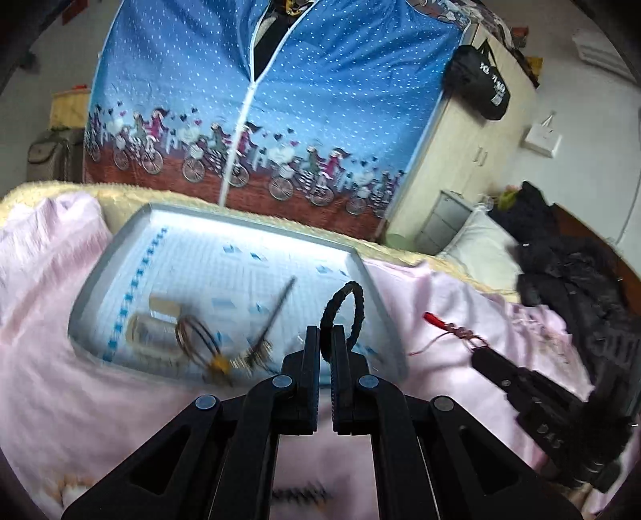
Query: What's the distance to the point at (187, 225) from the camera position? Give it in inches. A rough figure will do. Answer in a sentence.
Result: The z-distance from the camera to the point at (187, 225) is 13 in.
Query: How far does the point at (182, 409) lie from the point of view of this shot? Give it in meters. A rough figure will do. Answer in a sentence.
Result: The distance from the camera to the point at (182, 409) is 0.15 m.
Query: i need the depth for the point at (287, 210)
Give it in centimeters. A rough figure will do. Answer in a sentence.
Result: Seen from the camera, the point at (287, 210) lies at a depth of 101 cm.
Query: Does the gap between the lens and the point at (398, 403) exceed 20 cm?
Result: no
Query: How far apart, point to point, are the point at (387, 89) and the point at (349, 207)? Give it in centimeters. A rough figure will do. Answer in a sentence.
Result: A straight line from the point at (387, 89) to the point at (349, 207) would be 56 cm long.
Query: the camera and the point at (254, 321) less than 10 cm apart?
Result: no
